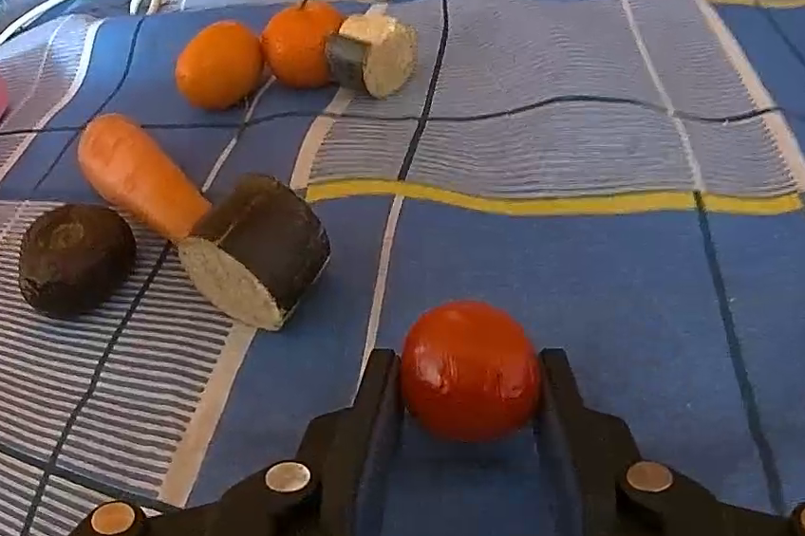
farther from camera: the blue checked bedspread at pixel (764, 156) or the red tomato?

blue checked bedspread

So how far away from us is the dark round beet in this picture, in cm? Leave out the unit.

14.7

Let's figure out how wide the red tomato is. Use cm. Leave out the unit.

2.6

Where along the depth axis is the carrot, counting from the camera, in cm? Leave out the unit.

16.7

